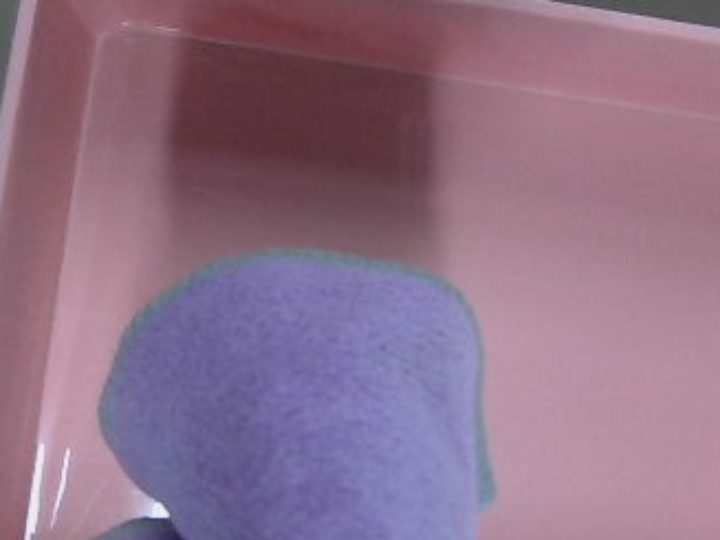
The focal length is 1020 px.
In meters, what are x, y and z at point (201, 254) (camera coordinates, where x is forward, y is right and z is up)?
(0.367, -0.058, 0.005)

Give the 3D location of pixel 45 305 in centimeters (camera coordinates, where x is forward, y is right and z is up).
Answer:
(33.8, -10.7, -1.2)

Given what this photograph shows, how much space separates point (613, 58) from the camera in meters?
0.323

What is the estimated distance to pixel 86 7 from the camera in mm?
315

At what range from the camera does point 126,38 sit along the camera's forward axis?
0.354 m

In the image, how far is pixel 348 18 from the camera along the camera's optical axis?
12.23 inches

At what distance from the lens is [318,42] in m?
0.352

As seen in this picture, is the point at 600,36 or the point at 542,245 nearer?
the point at 600,36

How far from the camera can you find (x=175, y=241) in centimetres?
36.5

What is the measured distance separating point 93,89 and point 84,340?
91 millimetres

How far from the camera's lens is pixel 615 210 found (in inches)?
15.54

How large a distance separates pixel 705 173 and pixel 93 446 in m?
0.250

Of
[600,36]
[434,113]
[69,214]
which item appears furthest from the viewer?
[434,113]

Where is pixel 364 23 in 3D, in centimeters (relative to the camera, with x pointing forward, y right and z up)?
(31.2, 0.2, 7.6)

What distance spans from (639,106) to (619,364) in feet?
0.318

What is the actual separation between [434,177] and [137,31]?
0.121 meters

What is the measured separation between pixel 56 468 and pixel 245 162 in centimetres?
13.1

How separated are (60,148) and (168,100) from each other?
0.173 feet

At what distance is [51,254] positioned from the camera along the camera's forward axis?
1.107ft

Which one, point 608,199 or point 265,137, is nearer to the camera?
point 265,137

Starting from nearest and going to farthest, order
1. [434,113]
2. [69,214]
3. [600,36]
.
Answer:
[600,36], [69,214], [434,113]

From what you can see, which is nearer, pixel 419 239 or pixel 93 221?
pixel 93 221

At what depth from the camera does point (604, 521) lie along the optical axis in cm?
40.5
